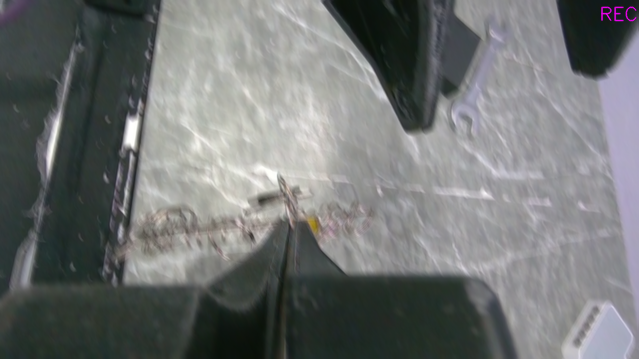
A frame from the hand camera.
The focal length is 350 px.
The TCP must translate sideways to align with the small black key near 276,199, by 26 millimetres to the left.
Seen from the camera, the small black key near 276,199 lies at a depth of 353 millimetres.
